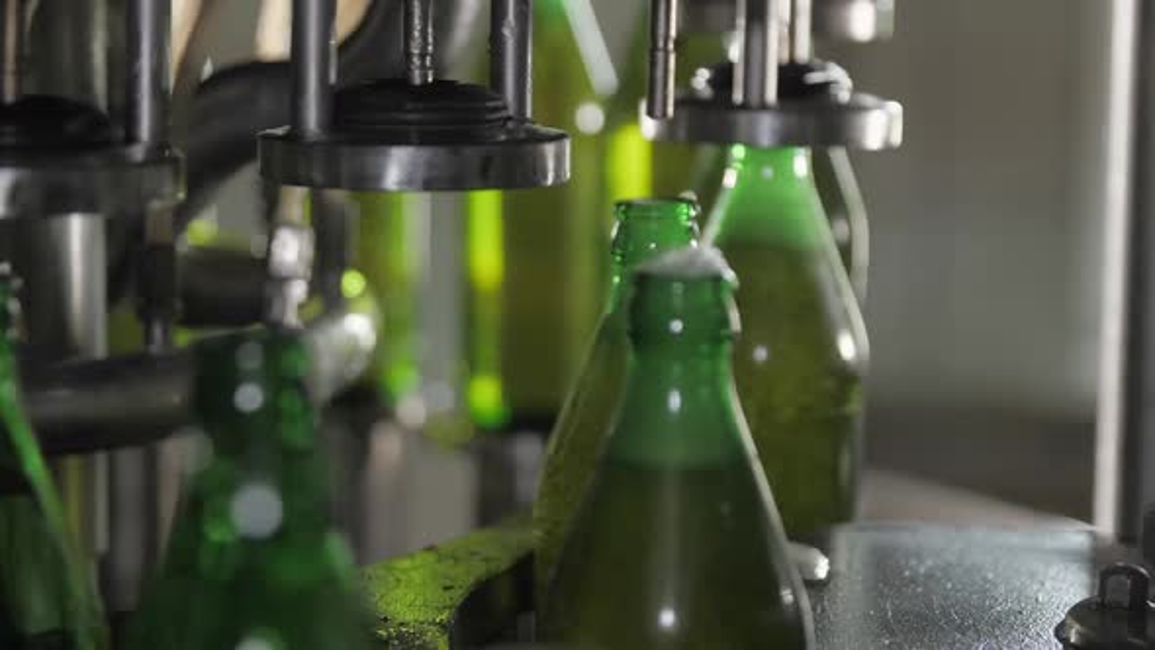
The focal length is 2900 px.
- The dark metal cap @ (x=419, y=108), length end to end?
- 4.8 cm
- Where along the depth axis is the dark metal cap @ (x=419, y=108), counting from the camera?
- 79.3 cm
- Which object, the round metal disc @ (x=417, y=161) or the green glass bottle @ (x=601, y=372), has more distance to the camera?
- the green glass bottle
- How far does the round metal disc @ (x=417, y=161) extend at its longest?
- 8.3 cm
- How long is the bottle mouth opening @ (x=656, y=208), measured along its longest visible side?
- 2.5 cm
